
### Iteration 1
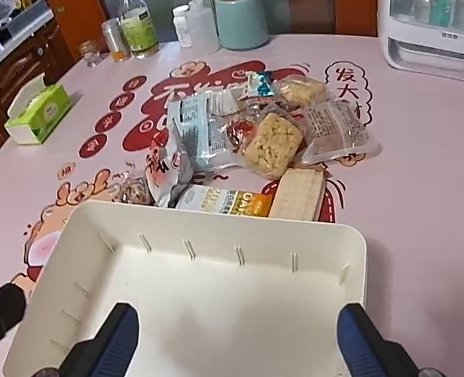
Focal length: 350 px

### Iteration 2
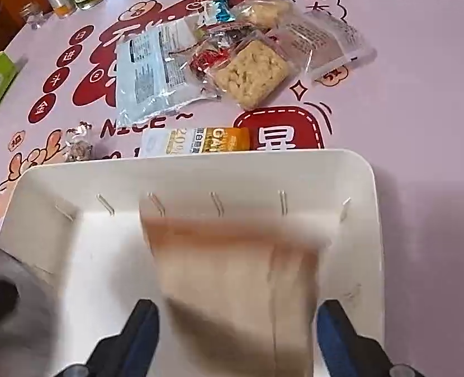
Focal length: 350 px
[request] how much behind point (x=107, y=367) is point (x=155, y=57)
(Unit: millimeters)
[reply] 334
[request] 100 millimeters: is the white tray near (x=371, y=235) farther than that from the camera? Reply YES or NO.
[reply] YES.
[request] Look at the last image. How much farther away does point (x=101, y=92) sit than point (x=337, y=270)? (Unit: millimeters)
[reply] 192
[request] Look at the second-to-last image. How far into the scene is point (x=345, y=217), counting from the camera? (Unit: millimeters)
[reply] 395
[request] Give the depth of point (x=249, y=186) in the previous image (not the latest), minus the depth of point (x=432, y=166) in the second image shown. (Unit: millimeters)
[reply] 150
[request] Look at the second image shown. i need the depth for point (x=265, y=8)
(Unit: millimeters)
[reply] 443
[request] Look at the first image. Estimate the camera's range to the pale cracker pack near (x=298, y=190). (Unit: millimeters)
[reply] 416
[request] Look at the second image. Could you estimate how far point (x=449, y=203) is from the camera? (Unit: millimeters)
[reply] 280
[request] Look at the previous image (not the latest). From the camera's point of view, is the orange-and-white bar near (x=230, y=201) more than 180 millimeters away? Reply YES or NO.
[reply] YES.
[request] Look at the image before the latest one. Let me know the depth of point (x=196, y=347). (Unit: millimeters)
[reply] 322
